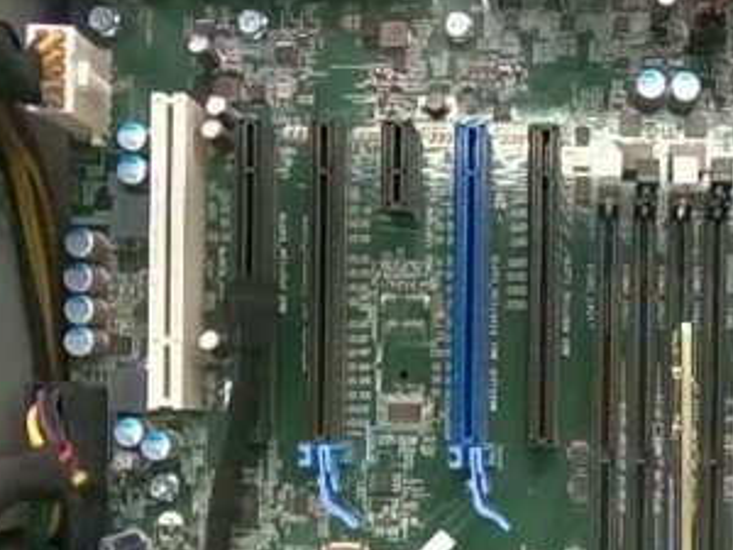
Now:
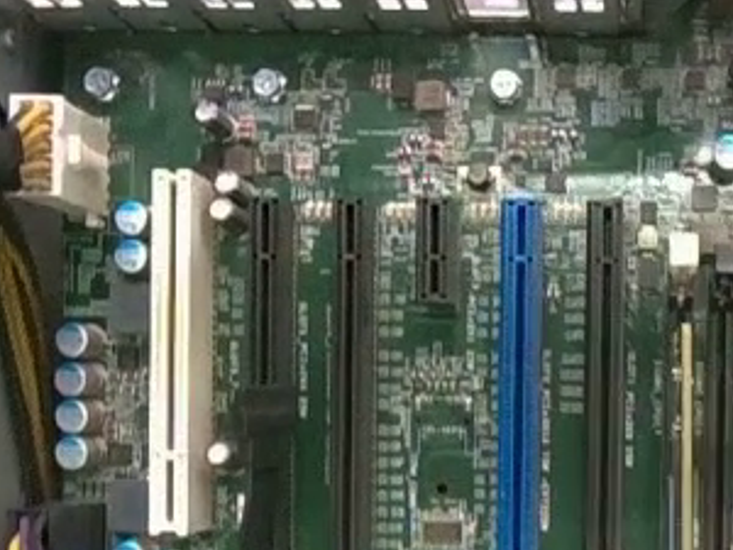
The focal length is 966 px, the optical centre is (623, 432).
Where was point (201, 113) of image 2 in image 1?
[194, 46]
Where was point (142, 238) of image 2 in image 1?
[142, 154]
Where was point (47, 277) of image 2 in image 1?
[57, 187]
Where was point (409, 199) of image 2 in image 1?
[375, 123]
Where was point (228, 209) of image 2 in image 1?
[217, 129]
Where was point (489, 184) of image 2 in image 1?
[445, 111]
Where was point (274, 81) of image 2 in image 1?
[257, 21]
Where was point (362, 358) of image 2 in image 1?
[335, 260]
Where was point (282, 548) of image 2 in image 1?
[264, 425]
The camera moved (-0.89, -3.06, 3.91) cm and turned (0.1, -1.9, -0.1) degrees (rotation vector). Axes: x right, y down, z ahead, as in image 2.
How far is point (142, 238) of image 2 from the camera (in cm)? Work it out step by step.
Same point in image 1: (142, 154)
Lens distortion: small
Without the rotation = (142, 154) rotated by (-0.1, 1.9, 0.1) degrees = (182, 159)
Shift in y = 159 − 238 = -79 px
Pixels from centre = 159 − 432 = -273 px
Depth = (focal length × move down − pixels from centre × move ahead) ÷ shift = (966 × (-3.06) − (-273) × 3.91) ÷ (-79) = (-2955.96 − (-1067.43)) ÷ (-79) = -1888.53 ÷ (-79) = 23.9 cm
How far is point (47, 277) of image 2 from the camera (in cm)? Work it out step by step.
Same point in image 1: (57, 187)
Lens distortion: small
Without the rotation = (57, 187) rotated by (-0.1, 1.9, 0.1) degrees = (100, 192)
Shift in y = 192 − 277 = -85 px
Pixels from centre = 192 − 432 = -240 px
Depth = (focal length × move down − pixels from centre × move ahead) ÷ shift = (966 × (-3.06) − (-240) × 3.91) ÷ (-85) = (-2955.96 − (-938.4)) ÷ (-85) = -2017.56 ÷ (-85) = 23.7 cm
